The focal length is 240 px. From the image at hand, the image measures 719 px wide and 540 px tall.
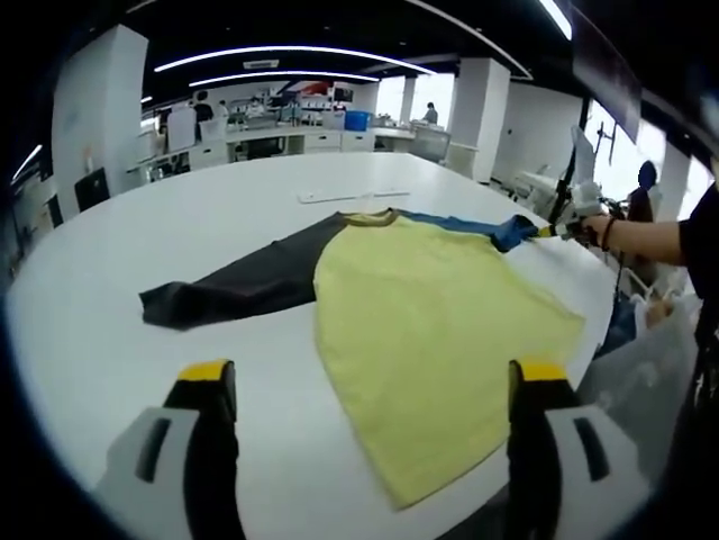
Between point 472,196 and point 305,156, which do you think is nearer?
point 472,196

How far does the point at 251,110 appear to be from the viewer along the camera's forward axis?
4429 millimetres

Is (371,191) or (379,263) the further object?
(371,191)

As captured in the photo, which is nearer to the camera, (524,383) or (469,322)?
(524,383)

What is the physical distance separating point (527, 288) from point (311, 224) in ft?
1.305

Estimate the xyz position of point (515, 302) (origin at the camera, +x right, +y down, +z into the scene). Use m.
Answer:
(0.214, 0.054, 0.299)

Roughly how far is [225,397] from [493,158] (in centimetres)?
506.1

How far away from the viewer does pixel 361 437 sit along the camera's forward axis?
151 millimetres

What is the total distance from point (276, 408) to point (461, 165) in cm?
418.7

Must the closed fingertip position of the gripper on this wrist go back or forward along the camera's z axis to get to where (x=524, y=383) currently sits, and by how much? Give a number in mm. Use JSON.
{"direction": "back", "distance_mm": 50}

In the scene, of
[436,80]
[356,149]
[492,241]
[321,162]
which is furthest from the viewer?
[436,80]

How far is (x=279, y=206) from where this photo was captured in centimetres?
48.7

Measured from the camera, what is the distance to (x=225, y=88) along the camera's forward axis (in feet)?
12.977

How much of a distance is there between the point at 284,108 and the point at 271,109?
369 millimetres

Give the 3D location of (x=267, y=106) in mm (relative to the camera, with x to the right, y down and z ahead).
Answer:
(-2539, -3960, 4566)

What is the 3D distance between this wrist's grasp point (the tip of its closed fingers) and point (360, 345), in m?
0.105

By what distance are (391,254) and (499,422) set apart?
27.4cm

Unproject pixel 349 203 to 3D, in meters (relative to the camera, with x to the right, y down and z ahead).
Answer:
(-0.044, -0.141, 0.528)

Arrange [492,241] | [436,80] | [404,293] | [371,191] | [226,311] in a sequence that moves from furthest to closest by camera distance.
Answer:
[436,80], [371,191], [492,241], [404,293], [226,311]

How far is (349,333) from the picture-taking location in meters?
0.237

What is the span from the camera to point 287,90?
4738mm

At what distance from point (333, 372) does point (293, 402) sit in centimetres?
4.6

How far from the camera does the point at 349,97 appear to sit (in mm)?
4316

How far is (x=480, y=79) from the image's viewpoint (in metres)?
2.912

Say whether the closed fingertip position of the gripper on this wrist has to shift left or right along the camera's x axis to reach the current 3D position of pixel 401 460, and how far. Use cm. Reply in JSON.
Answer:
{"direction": "right", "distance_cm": 2.7}

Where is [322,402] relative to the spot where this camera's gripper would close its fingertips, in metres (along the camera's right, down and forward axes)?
(-0.037, 0.066, 0.050)

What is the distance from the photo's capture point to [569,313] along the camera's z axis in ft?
0.925
